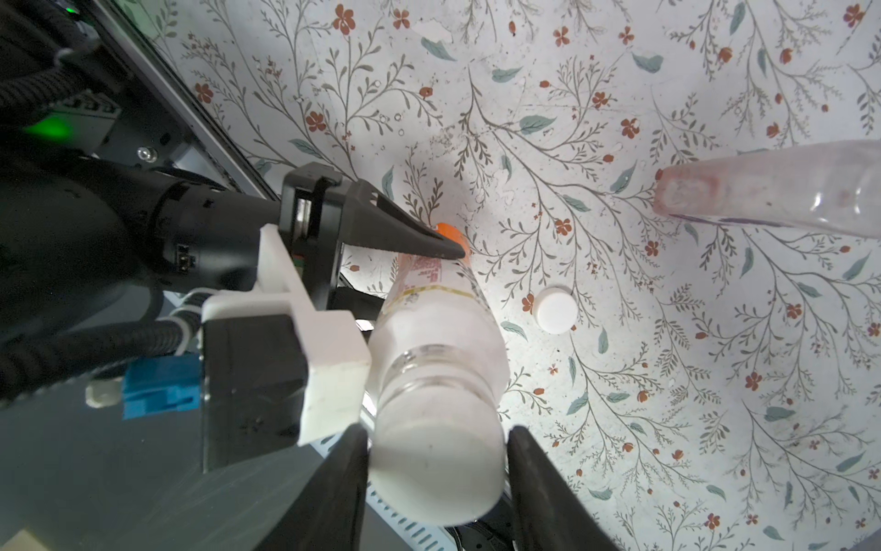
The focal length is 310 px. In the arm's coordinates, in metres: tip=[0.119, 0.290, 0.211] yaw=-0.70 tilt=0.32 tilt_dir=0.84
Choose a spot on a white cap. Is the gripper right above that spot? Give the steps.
White cap: pixel (436, 472)
Going straight down, the gripper lands at: (438, 445)
Error right in the image ≈ 0.000 m
Error up in the image ≈ -0.001 m
Image right, in the arm's axes = (cos(yaw), sin(yaw)) = (cos(-0.70), sin(-0.70)) = (0.765, -0.644)
Image up, in the arm's axes = (-sin(yaw), cos(yaw)) = (0.644, 0.765)
Move = error right * image right + error up * image up = 0.000 * (0.765, -0.644) + (-0.001) * (0.644, 0.765) = (-0.001, -0.001) m
New position = tip + move = (0.119, 0.290) + (-0.001, -0.001) = (0.118, 0.289) m
Distance to move = sqrt((-0.001)^2 + (-0.001)^2) = 0.001 m
Lined up (within 0.02 m)? 0.001 < 0.02, so yes
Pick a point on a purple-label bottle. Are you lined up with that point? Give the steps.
Purple-label bottle: pixel (763, 191)
Going straight down, the gripper lands at: (438, 445)
Error right in the image ≈ 0.193 m
Error up in the image ≈ 0.081 m
Image right, in the arm's axes = (cos(yaw), sin(yaw)) = (cos(-0.70), sin(-0.70)) = (0.765, -0.644)
Image up, in the arm's axes = (-sin(yaw), cos(yaw)) = (0.644, 0.765)
Move = error right * image right + error up * image up = 0.193 * (0.765, -0.644) + 0.081 * (0.644, 0.765) = (0.200, -0.062) m
New position = tip + move = (0.119, 0.290) + (0.200, -0.062) = (0.319, 0.228) m
Distance to move = sqrt(0.200^2 + (-0.062)^2) = 0.209 m
Lined up (within 0.02 m)? 0.209 >= 0.02, so no
